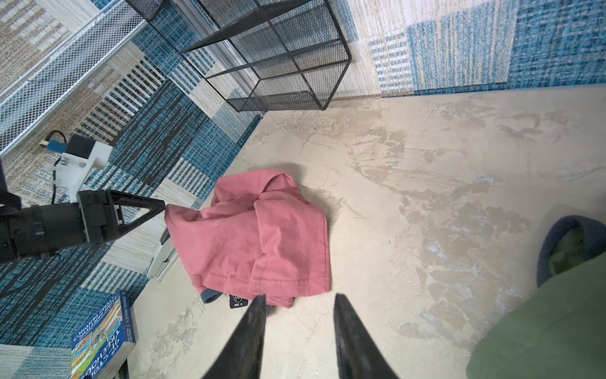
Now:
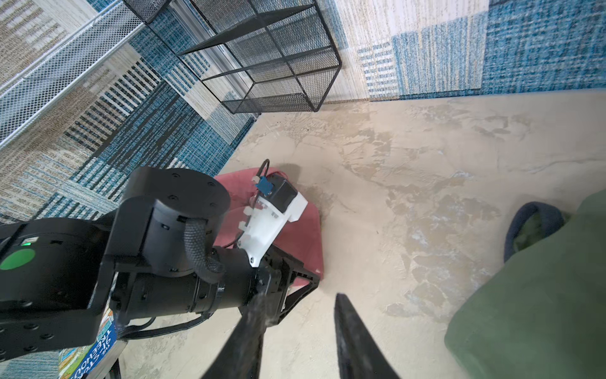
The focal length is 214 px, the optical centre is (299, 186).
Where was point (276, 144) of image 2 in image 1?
[283, 143]
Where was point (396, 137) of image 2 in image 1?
[410, 136]
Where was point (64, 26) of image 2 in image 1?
[67, 25]
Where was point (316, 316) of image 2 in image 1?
[323, 330]
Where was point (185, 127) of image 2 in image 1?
[190, 126]
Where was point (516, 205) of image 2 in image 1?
[551, 217]
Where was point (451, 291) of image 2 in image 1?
[473, 312]
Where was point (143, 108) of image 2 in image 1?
[148, 107]
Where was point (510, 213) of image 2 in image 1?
[543, 226]
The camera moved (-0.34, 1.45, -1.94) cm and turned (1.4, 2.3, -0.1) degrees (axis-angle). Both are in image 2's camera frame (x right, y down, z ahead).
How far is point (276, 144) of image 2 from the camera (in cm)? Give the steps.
In image 1: (283, 143)
Lens distortion: small
Without the rotation = (283, 143) rotated by (-1.4, -2.3, 0.1) degrees = (274, 148)
Parallax in y = 148 − 144 = 4 px, too small to triangulate
Estimated depth ≈ 57.3 cm
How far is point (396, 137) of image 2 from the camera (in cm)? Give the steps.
In image 1: (410, 136)
Lens distortion: small
Without the rotation = (410, 136) rotated by (-1.4, -2.3, 0.1) degrees = (399, 143)
Parallax in y = 143 − 137 = 6 px, too small to triangulate
Estimated depth ≈ 38.0 cm
